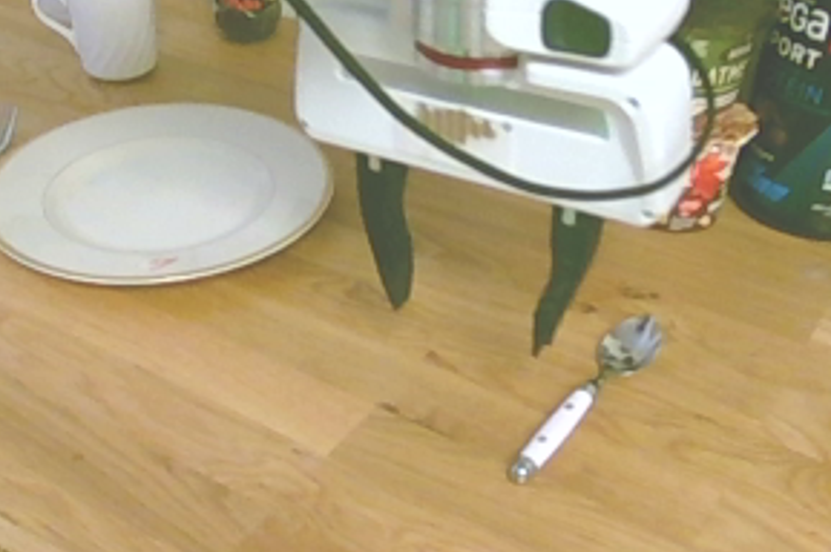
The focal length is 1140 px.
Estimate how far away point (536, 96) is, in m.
0.507
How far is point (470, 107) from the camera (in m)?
0.526
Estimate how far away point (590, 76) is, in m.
0.474
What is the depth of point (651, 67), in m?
0.470
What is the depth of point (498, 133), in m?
0.525
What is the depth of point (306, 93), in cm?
57.5
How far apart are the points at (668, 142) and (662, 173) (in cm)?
1.5
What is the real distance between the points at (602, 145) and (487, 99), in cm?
5.9
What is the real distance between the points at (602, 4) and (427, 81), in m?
0.105
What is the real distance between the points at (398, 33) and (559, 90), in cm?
8.1
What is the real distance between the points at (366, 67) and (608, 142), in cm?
12.6
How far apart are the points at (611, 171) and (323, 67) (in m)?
0.153
